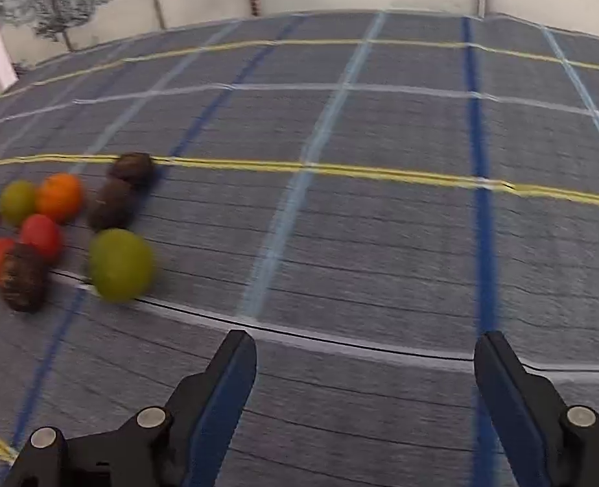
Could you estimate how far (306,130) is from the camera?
0.269 m

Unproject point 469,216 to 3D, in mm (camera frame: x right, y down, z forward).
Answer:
(86, -14, 191)

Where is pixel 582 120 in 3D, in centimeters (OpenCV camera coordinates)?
(20.7, -9.3, 23.2)

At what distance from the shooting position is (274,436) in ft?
0.454

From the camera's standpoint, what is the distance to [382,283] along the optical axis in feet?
0.575

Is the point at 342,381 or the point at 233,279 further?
the point at 233,279

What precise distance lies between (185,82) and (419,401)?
36.1 centimetres

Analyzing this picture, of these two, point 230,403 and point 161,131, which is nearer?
point 230,403

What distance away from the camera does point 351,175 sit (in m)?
0.227

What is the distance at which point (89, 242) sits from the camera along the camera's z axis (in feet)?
0.759

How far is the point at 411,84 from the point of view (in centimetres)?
29.2

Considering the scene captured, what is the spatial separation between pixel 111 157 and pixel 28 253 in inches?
4.94

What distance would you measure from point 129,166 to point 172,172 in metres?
0.031

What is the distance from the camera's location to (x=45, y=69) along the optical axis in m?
0.621

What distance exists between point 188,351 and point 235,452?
0.169 feet

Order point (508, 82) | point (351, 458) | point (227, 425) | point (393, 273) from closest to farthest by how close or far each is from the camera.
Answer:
point (227, 425)
point (351, 458)
point (393, 273)
point (508, 82)

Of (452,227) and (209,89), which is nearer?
(452,227)

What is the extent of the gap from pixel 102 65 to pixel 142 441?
589 millimetres

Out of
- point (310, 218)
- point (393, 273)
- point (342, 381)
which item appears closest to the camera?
point (342, 381)

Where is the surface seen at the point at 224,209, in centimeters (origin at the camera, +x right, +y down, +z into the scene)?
(-4.3, -1.9, 22.8)

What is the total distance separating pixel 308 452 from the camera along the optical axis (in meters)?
0.132

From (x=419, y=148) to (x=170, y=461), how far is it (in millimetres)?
220

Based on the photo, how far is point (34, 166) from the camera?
0.329 metres
